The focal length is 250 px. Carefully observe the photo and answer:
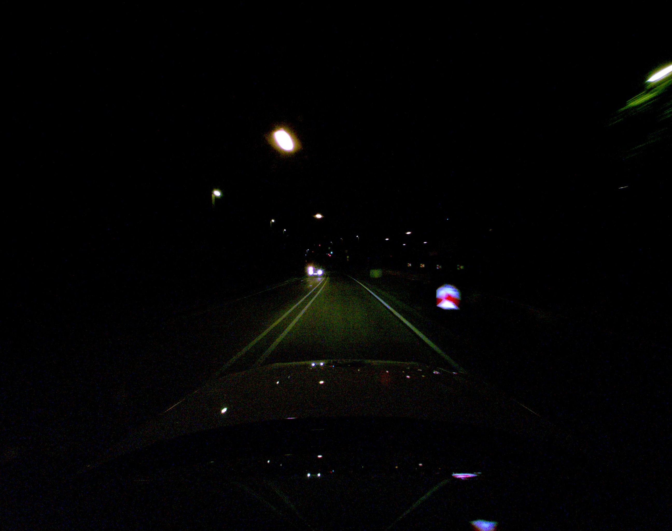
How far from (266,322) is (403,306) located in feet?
14.9

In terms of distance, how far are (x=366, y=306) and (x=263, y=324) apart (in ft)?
13.4

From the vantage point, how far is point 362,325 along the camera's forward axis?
6.42m

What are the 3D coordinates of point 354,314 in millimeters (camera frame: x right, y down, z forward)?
(430, 1570, 7868)

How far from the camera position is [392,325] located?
646 centimetres

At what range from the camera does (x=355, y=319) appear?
731cm

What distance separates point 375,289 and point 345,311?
24.9ft

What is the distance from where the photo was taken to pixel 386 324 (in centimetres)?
654

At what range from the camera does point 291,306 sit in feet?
31.9

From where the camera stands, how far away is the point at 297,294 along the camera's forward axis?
13.7 m

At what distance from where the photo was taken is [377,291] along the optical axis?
14529 mm

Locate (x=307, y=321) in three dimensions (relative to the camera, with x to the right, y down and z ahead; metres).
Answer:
(-0.92, 1.58, 7.01)

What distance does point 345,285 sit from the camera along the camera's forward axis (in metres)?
19.9

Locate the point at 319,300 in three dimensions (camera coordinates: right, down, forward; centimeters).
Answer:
(-95, 161, 1139)

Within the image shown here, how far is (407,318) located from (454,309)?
1.26 metres

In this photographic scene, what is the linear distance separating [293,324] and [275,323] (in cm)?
49

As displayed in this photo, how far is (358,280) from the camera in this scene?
26.1m
